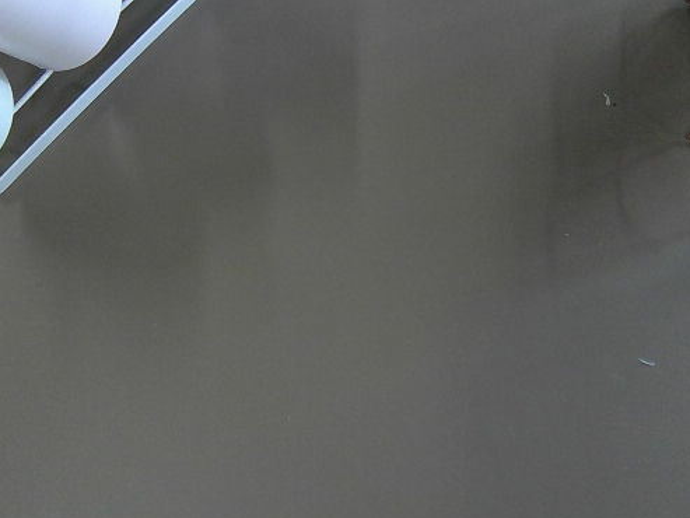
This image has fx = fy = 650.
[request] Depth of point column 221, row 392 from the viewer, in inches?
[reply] ~15.5 in
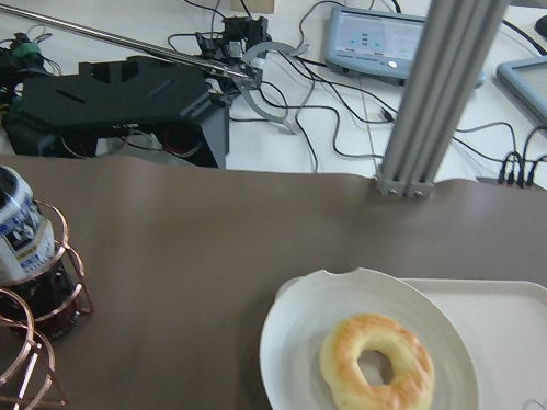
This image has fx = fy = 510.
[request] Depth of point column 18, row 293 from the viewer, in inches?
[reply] ~15.8 in
